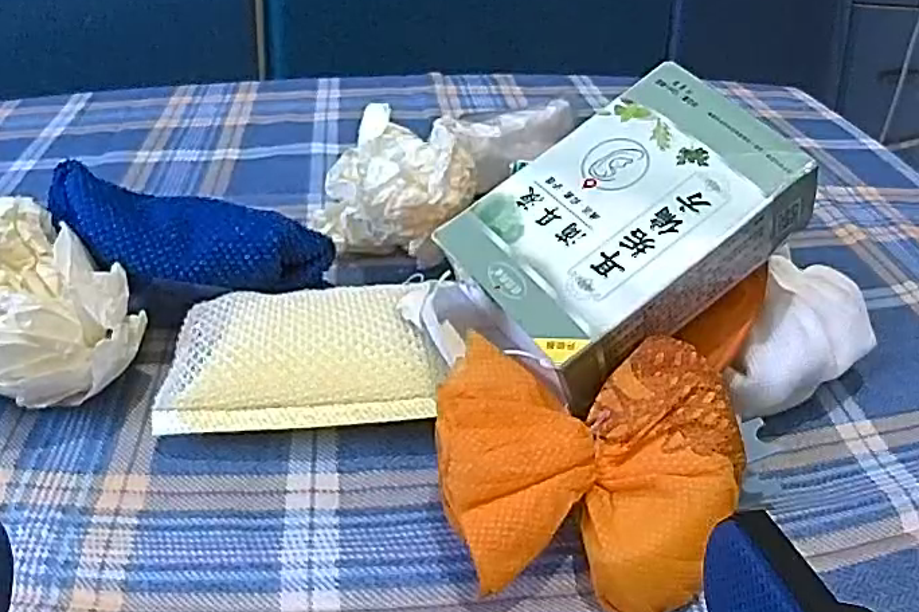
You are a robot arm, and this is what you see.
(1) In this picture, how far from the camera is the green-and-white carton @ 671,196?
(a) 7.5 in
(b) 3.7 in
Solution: (a)
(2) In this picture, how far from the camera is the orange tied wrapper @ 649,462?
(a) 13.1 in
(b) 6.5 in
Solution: (b)
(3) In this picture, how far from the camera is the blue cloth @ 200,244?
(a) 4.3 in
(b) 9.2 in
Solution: (b)
